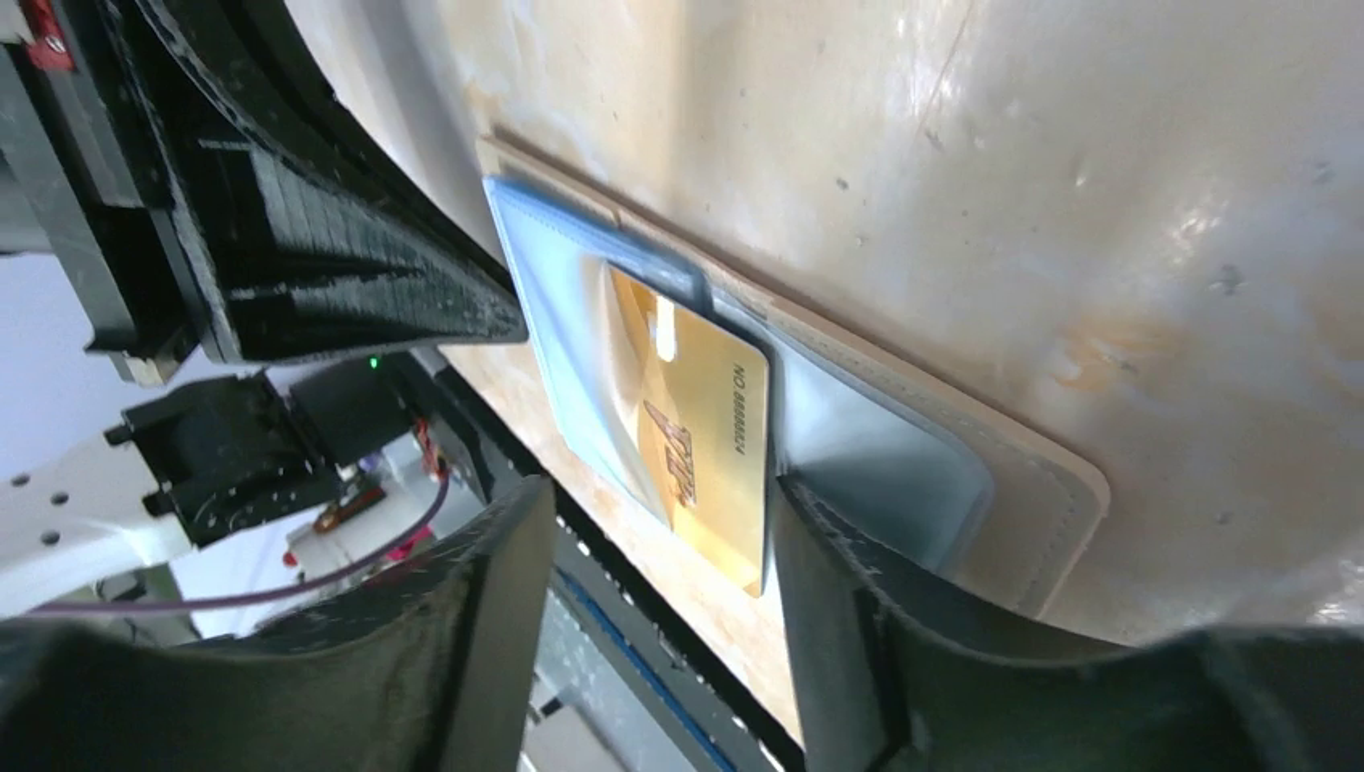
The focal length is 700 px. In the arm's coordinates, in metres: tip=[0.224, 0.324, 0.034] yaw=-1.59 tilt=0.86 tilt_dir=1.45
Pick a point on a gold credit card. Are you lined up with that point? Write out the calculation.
Gold credit card: at (703, 378)
Where the gripper would land if it went straight down: (721, 446)
Gap right in the picture ~ -0.006 m
Gap up in the picture ~ 0.018 m
Picture right, in the arm's axes = (cos(yaw), sin(yaw)) = (cos(-1.59), sin(-1.59)) = (-0.019, -1.000)
Picture up, in the arm's axes = (-sin(yaw), cos(yaw)) = (1.000, -0.019)
Move = gap right * picture right + gap up * picture up = -0.006 * (-0.019, -1.000) + 0.018 * (1.000, -0.019) = (0.018, 0.006) m
New position = tip + move = (0.224, 0.324) + (0.018, 0.006) = (0.242, 0.330) m
Length of the move = sqrt(0.018**2 + 0.006**2) = 0.019 m
Lined up (within 0.02 m)? 0.019 < 0.02, so yes
